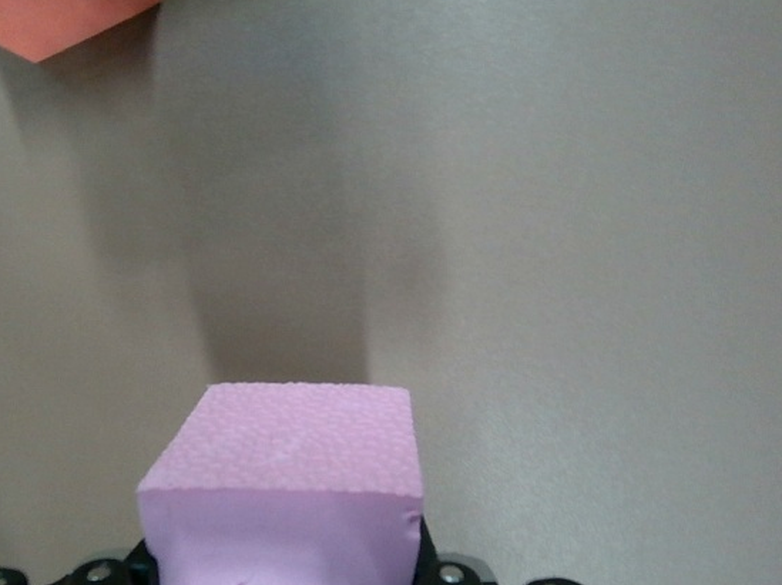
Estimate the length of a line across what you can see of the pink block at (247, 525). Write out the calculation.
Actual size ≈ 6.1 cm
Edge pixels: (143, 525), (418, 525)
Apparent size = 418 - 143 = 275 px
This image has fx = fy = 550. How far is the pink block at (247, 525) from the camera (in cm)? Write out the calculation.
Distance = focal length × actual size / apparent size = 550 × 6.1 / 275 = 12.2 cm
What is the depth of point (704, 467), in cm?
21.9
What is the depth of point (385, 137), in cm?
21.7
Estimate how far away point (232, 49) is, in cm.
22.0
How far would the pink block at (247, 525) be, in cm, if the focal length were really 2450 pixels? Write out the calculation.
Distance = focal length × actual size / apparent size = 2450 × 6.1 / 275 = 54.3 cm
